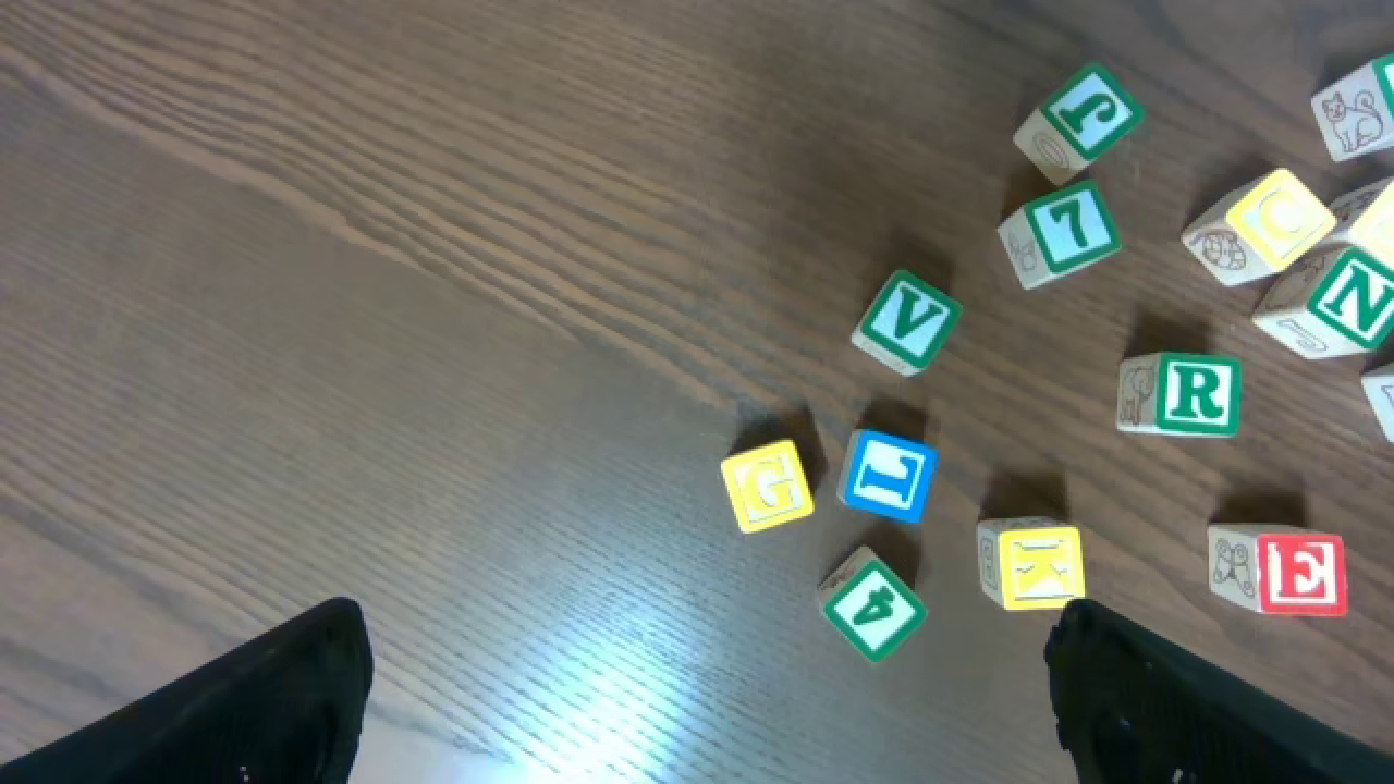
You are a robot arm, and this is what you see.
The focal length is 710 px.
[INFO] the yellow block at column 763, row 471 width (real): 3.0 cm.
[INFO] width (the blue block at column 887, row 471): 3.2 cm.
